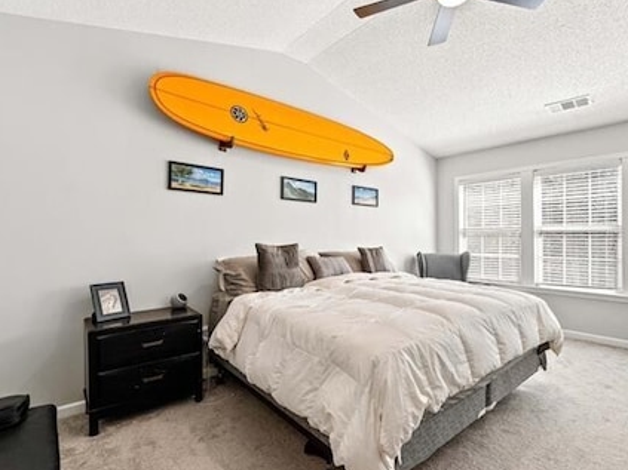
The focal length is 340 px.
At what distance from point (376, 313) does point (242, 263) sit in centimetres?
158

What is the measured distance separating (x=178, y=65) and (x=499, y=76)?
299 cm

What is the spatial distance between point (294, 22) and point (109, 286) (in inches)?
104

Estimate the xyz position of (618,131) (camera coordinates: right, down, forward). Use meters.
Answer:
(3.44, -1.17, 3.42)

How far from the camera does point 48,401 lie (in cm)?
259

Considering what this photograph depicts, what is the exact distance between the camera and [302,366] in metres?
1.80

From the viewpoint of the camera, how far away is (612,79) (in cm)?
280

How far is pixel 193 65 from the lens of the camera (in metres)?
3.26

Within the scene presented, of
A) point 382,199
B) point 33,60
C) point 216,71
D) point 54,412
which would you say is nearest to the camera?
point 54,412

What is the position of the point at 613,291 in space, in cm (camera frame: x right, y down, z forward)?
(349, 65, 343)

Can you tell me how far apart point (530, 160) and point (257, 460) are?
14.9ft

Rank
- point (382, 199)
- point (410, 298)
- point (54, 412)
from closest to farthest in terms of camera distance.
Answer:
point (54, 412), point (410, 298), point (382, 199)

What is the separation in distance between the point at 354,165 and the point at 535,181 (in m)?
2.44

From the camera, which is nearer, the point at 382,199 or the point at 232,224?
the point at 232,224

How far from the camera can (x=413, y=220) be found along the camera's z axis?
16.5 ft

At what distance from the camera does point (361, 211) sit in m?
4.39

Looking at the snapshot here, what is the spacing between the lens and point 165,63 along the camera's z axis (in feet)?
10.3

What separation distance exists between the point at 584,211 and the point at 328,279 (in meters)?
3.27

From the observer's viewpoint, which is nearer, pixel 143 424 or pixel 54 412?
pixel 54 412

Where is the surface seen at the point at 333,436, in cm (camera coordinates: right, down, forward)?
(10, 91, 146)

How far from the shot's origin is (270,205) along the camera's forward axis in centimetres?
365

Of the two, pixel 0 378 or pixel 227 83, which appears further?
pixel 227 83

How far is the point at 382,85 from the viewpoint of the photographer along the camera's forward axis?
3.87 m
